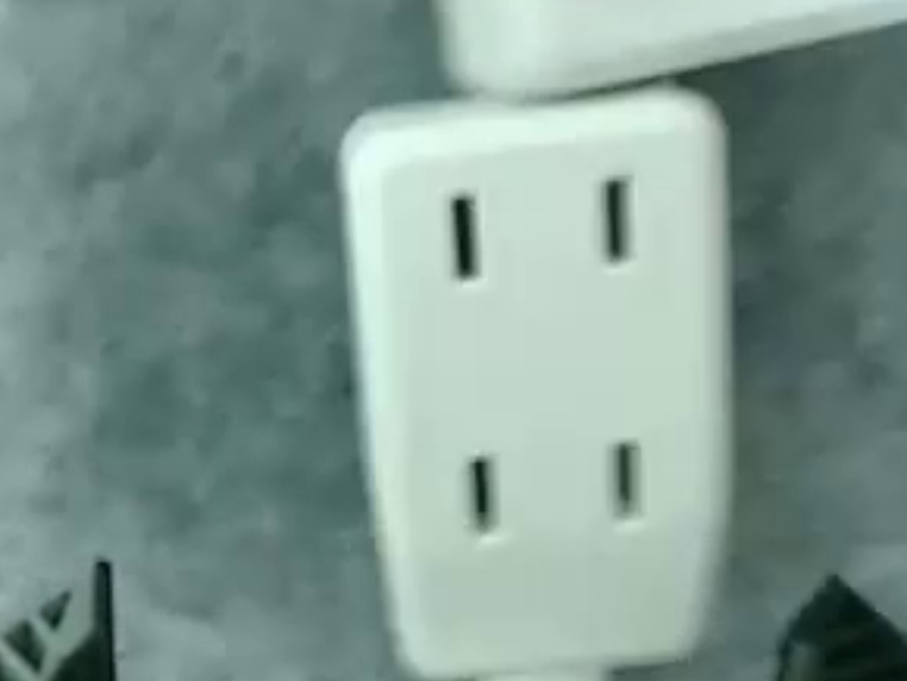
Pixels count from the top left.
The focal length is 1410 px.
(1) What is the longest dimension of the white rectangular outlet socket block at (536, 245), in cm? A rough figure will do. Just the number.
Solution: 5
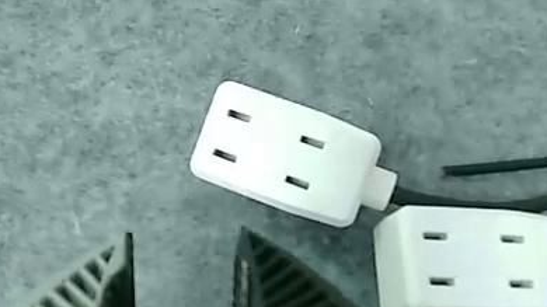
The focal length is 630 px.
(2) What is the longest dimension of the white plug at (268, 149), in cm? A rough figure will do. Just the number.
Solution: 6
